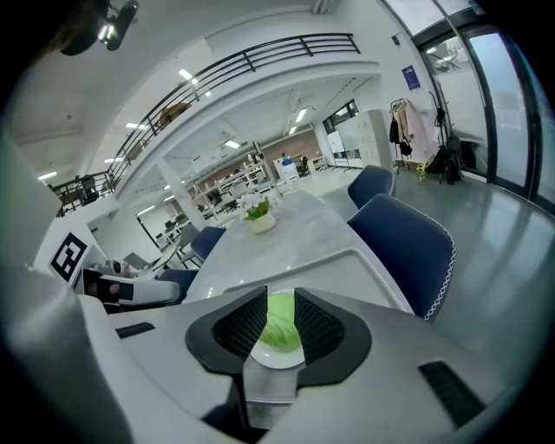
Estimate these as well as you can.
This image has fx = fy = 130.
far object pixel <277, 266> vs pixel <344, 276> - Pixel <277, 266>
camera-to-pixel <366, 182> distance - 0.637 metres
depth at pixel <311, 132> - 5.279 metres
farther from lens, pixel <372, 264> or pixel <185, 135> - Pixel <185, 135>
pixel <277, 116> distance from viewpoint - 3.616 metres
